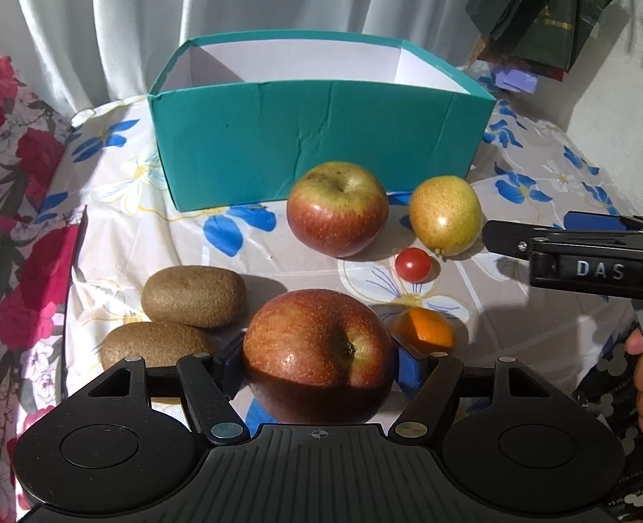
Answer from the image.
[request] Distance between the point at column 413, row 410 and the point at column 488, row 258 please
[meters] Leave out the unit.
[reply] 0.23
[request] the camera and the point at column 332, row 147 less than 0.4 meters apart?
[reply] yes
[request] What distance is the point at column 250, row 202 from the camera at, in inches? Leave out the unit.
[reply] 10
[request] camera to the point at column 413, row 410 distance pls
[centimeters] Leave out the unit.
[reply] 7
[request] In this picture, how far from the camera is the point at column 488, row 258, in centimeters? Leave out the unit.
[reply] 25
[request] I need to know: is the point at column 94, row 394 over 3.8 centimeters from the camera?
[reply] yes
